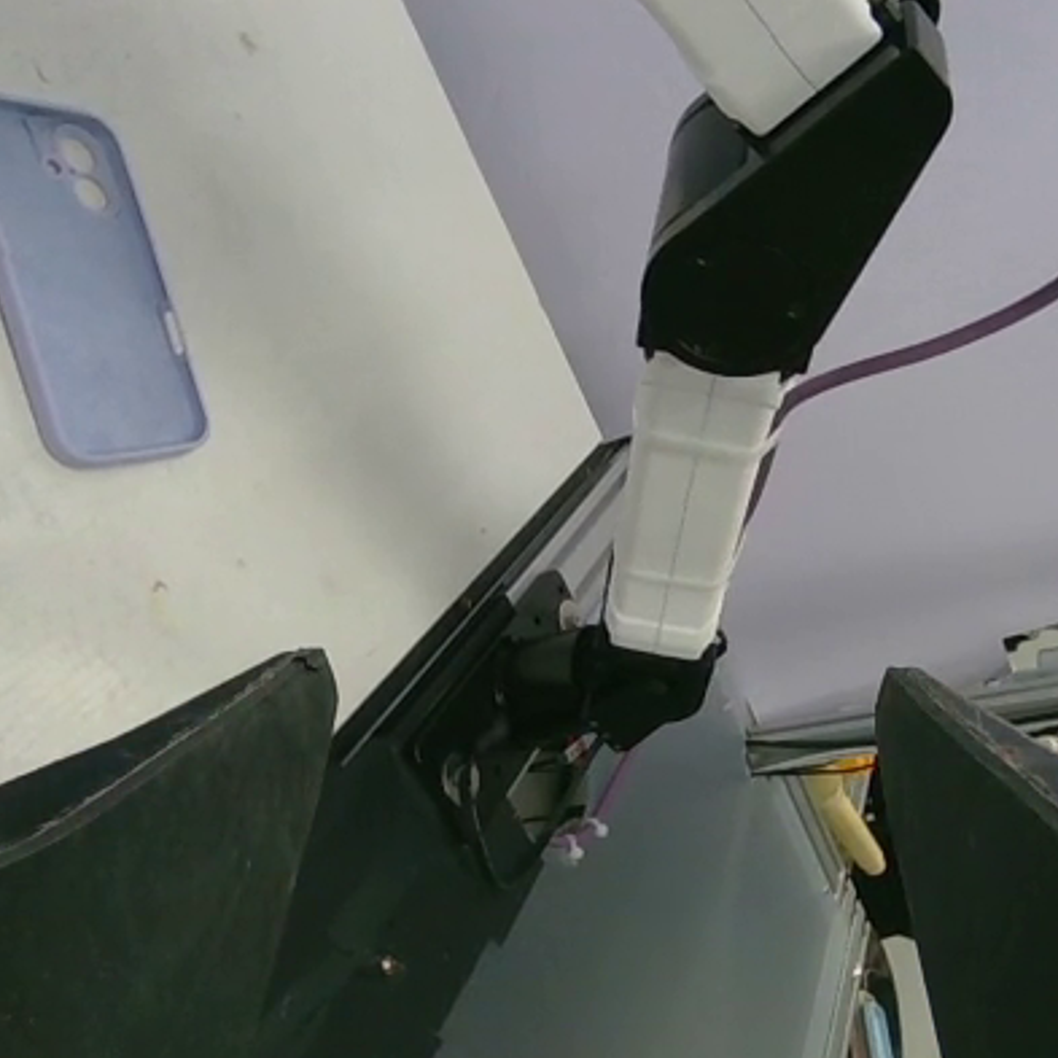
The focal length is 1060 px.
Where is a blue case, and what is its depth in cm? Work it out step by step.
Pixel: (44, 184)
Edges: (17, 100), (135, 458)
Apparent size = sqrt((135 - 17)^2 + (458 - 100)^2) = 377 px
Actual size ≈ 15.3 cm
Depth = focal length * actual size / apparent size = 1060 * 15.3 / 377 = 43.0 cm
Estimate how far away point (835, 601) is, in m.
0.91
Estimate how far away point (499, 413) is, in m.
0.70
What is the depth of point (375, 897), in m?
0.51
